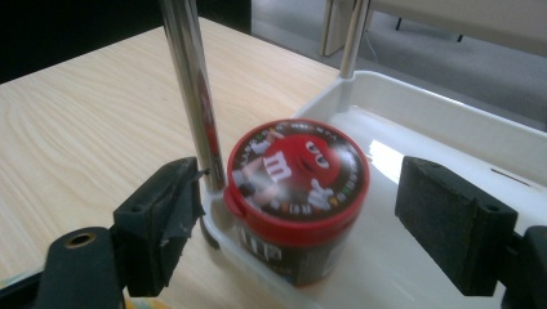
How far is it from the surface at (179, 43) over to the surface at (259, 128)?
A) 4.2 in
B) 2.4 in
B

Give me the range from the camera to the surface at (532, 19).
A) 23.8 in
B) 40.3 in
B

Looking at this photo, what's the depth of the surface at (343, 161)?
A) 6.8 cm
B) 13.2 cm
B

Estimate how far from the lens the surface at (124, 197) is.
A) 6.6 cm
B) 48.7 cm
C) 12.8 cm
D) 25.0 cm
D

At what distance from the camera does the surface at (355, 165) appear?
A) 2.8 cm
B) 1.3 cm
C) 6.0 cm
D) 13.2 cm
D

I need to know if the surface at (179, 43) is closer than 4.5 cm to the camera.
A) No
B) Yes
A

